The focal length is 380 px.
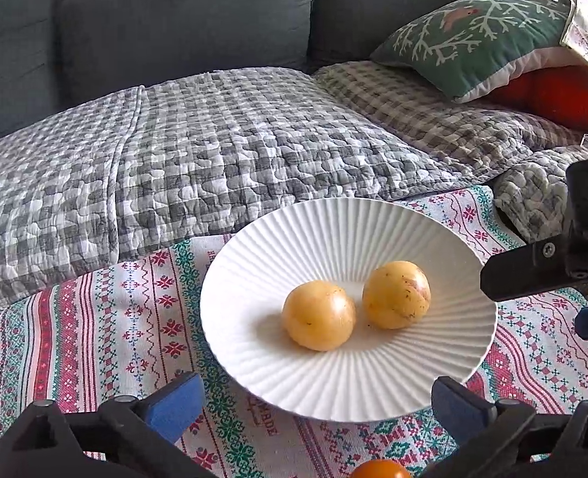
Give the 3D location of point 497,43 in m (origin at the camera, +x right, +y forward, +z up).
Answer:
(0.275, 0.425, 0.286)

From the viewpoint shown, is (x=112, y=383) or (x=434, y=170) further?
(x=434, y=170)

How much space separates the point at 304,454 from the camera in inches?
7.96

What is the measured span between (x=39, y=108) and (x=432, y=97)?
785 millimetres

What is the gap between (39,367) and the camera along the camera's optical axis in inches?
9.94

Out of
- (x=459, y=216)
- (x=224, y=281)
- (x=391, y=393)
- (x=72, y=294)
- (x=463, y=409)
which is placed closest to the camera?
(x=463, y=409)

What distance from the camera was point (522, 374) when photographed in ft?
0.757

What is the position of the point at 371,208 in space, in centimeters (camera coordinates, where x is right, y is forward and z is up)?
(6.8, 33.4, 2.8)

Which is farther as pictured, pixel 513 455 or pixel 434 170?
pixel 434 170

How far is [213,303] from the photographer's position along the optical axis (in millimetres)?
259

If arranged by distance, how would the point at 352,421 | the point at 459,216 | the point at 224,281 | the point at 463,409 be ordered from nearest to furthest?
the point at 463,409 < the point at 352,421 < the point at 224,281 < the point at 459,216

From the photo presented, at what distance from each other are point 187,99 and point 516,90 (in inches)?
20.93

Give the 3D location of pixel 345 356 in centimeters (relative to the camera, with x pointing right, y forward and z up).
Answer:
(3.5, 25.0, -8.0)

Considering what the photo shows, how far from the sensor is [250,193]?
37.0cm

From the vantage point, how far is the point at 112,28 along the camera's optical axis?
645mm

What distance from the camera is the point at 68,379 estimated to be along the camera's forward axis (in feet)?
0.806

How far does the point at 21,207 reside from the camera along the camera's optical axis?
33.6 cm

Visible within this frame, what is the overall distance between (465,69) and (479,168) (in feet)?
0.550

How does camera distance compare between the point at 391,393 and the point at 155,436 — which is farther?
the point at 391,393

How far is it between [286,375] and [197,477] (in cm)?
17.0

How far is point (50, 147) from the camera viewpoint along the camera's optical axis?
1.596 feet

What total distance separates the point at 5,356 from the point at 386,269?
1.124ft

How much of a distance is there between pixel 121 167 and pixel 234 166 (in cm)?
13.0
